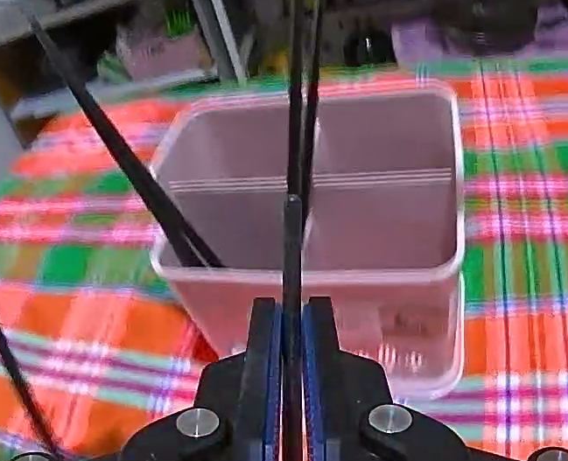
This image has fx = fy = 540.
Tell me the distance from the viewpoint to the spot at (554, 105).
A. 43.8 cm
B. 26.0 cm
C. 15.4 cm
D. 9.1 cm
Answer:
A
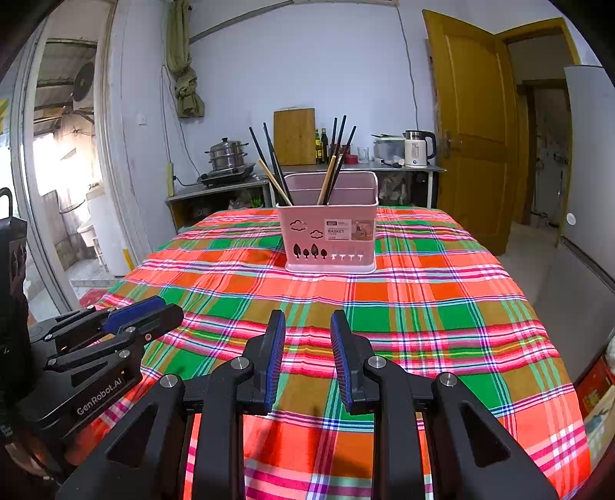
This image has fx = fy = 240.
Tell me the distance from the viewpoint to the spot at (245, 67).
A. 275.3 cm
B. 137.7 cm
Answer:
B
